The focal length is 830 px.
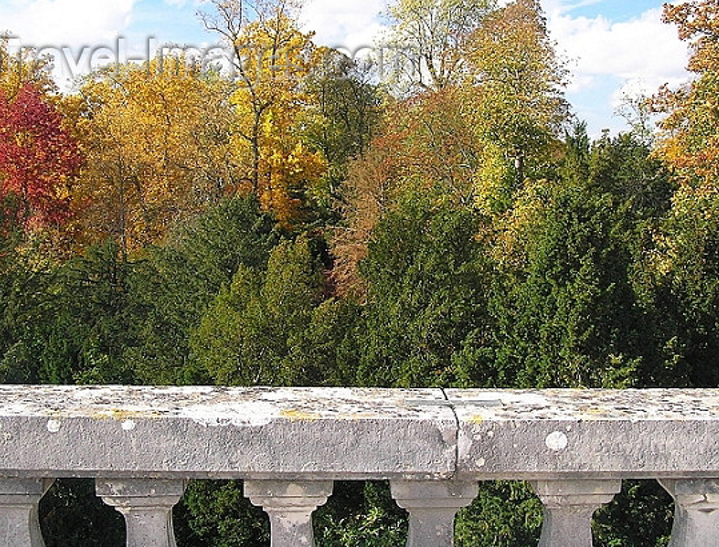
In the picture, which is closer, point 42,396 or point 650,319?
point 42,396

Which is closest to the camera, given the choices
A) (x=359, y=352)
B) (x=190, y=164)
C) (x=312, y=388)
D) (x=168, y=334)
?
(x=312, y=388)

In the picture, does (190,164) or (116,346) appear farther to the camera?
(190,164)

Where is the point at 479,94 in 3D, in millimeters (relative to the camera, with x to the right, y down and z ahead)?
(3279, -4897, 22634)

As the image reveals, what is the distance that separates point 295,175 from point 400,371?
17.2 m

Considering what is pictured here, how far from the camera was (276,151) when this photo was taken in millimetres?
26931

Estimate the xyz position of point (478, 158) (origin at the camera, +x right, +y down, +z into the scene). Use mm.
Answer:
(3501, -3401, 24434)

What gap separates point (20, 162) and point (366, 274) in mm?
17999

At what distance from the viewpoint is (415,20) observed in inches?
1240

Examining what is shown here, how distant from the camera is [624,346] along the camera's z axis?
10.6 meters

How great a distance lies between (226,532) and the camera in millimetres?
11335

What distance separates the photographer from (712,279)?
12.6 meters

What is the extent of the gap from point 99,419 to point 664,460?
110cm

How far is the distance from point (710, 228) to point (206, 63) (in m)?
22.0

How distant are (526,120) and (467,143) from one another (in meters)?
3.13

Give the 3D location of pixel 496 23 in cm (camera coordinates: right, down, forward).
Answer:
(427, -776, 2574)

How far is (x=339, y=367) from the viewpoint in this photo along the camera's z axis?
1302 centimetres

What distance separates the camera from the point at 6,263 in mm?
17778

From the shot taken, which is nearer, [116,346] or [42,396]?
[42,396]

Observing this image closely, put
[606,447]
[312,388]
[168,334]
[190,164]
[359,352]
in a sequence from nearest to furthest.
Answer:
[606,447] < [312,388] < [359,352] < [168,334] < [190,164]

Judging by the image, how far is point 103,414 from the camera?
1618 mm

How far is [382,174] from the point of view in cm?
2510

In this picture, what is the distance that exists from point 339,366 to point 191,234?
23.6 feet
